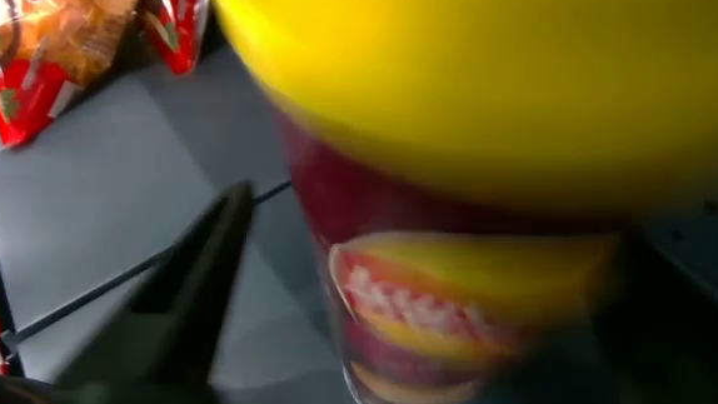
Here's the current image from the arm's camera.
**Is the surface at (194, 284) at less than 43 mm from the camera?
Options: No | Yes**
No

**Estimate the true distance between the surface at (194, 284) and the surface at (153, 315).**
9 mm.

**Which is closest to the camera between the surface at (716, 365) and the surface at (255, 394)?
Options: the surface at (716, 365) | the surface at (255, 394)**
the surface at (716, 365)

